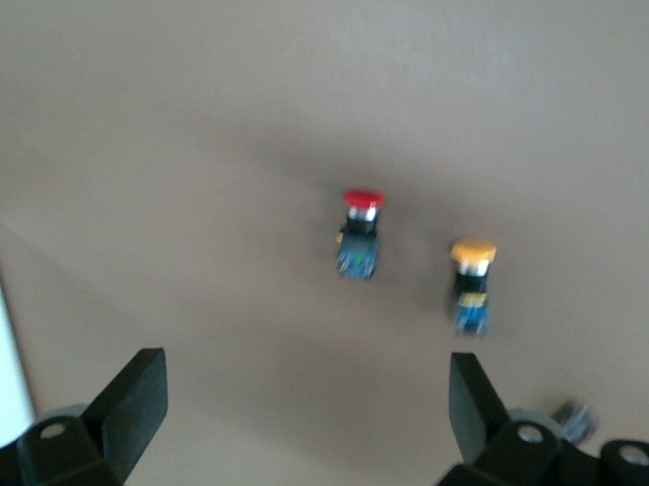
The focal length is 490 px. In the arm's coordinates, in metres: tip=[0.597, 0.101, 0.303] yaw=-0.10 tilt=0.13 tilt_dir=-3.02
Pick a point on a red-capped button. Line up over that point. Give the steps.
Red-capped button: pixel (362, 199)
Going straight down, the gripper lands at: (367, 210)
Offset right in the picture: about -0.005 m
Offset up in the picture: about 0.011 m
Picture right, in the arm's axes = (cos(yaw), sin(yaw)) = (cos(-0.10), sin(-0.10)) = (0.995, -0.100)
Picture up, in the arm's axes = (-sin(yaw), cos(yaw)) = (0.100, 0.995)
Move = offset right * picture right + offset up * picture up = -0.005 * (0.995, -0.100) + 0.011 * (0.100, 0.995) = (-0.004, 0.011) m
Target = tip + move = (0.597, 0.101) + (-0.004, 0.011) = (0.593, 0.112) m
Length of the move = sqrt((-0.004)^2 + 0.011^2) = 0.012 m
Lined up before moving (within 0.02 m)? 0.012 < 0.02, so yes
